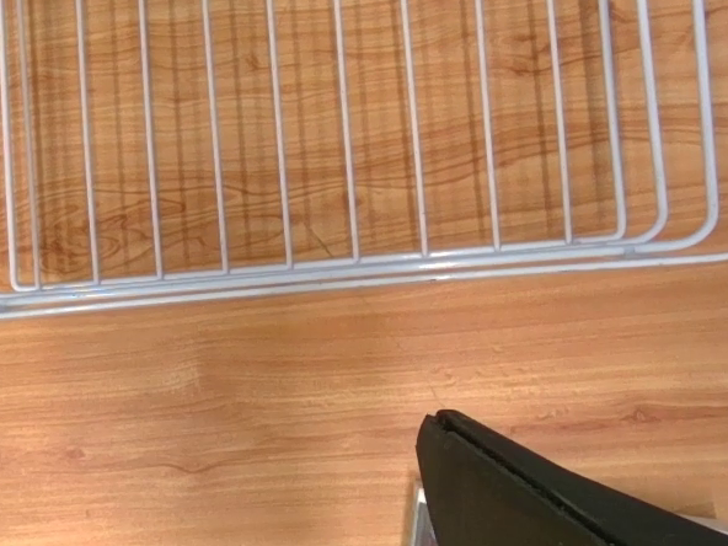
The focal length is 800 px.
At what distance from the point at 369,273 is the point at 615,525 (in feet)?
0.959

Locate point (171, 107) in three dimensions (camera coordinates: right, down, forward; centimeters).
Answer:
(-9.5, -8.2, 38.7)

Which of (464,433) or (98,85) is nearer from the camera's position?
(464,433)

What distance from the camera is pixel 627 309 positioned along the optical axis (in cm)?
38.5

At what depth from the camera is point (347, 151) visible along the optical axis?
38.7 centimetres

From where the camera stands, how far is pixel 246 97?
38.9 cm

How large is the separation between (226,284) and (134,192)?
2.60 inches

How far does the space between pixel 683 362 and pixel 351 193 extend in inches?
6.44

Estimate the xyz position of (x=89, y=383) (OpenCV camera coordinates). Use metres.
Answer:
(-0.135, 0.054, 0.374)

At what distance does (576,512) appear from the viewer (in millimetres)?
95

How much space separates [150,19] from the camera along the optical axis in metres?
0.391

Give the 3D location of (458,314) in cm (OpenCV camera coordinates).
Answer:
(4.1, 1.9, 38.2)

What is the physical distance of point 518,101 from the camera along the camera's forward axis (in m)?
0.392

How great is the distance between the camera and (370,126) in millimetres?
389

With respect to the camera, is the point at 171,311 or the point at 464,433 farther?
the point at 171,311

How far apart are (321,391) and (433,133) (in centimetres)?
13.1

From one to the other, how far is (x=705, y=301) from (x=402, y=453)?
147mm

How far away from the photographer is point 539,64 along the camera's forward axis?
39.3cm

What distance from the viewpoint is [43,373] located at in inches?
14.70

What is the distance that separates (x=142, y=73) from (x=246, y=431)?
0.605 feet
